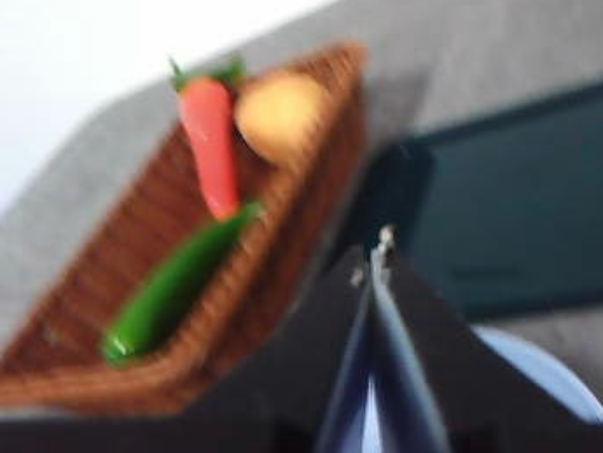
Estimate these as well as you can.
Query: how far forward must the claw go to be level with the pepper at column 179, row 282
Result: About 324mm along the axis.
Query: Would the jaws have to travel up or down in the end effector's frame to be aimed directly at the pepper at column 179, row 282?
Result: It's down.
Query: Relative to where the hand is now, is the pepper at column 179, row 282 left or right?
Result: Pretty sure it's left.
